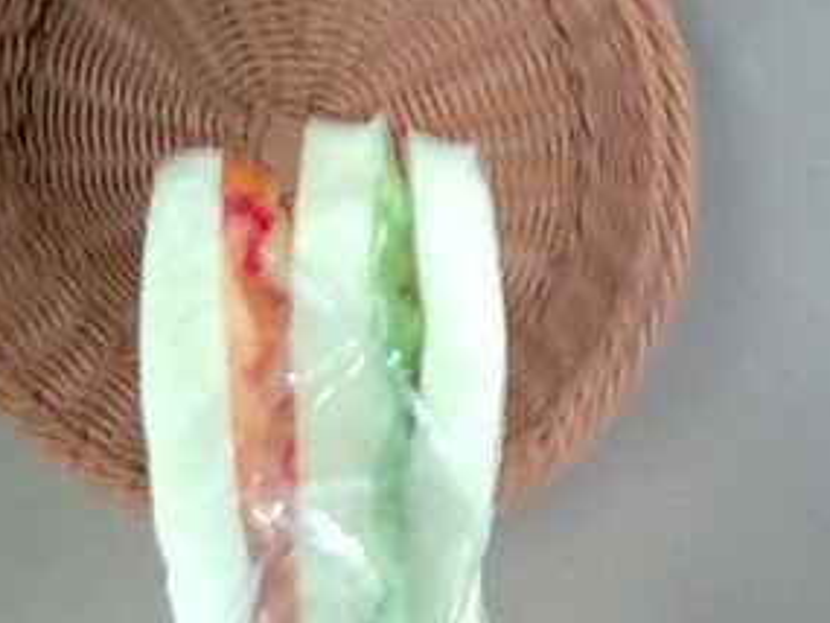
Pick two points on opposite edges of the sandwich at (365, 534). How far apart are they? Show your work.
Physical span ≈ 4.6 cm
Opposite edges: (155, 534), (487, 534)
Span in the image = 487 − 155 = 332 px
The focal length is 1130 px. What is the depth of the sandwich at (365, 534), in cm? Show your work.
Distance from the camera = focal length × physical span ÷ span in the image = 1130 × 4.6 ÷ 332 = 15.7 cm
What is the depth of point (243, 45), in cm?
41.8
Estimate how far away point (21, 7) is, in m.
0.416
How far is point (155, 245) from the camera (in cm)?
18.1
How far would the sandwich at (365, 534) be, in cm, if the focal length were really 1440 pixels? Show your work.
Distance from the camera = focal length × physical span ÷ span in the image = 1440 × 4.6 ÷ 332 = 20.0 cm
